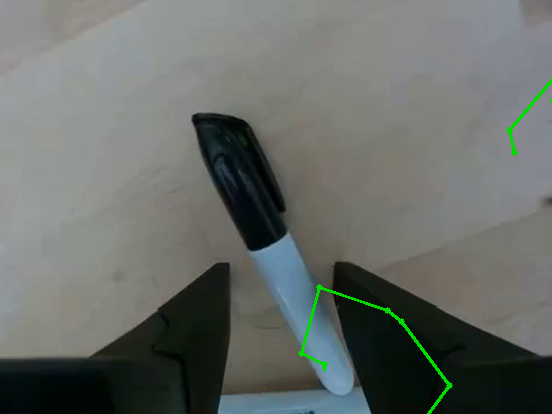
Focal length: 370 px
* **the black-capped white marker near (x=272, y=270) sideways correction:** 3mm to the left.
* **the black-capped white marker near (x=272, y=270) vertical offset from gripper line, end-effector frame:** 5mm up.
